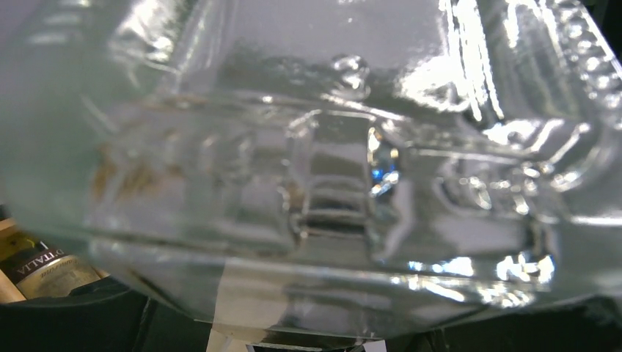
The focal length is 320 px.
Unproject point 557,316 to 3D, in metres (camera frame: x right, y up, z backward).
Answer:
(0.026, -0.015, -0.033)

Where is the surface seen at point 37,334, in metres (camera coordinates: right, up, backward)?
(-0.027, -0.015, -0.030)

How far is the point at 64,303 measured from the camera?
0.03 metres

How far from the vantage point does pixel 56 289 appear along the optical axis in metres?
0.33

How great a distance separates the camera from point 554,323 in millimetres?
33

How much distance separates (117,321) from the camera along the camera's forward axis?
4.1cm

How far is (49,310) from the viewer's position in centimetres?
3.1

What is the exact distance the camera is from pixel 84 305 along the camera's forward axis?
0.04m

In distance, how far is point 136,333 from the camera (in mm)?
45

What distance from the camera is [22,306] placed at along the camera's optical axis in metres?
0.03

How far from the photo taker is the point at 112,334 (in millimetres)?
39
